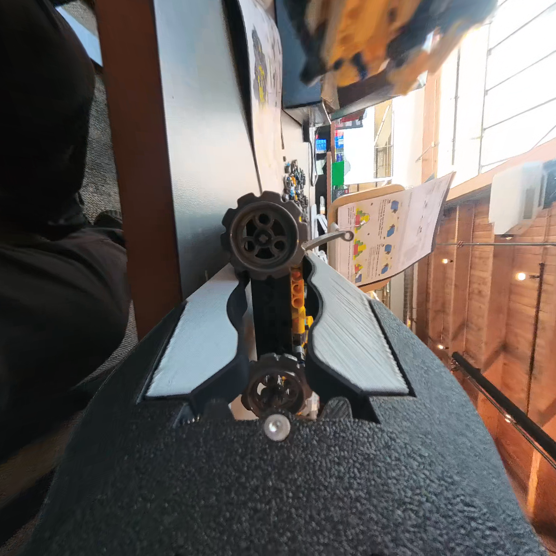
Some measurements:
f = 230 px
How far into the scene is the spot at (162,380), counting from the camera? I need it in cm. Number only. 6.5
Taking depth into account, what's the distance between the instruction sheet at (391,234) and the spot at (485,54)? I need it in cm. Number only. 738.4
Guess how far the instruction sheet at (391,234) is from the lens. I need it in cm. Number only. 69.5
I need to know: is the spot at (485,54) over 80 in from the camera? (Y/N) Y.
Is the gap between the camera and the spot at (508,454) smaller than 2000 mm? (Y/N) N.
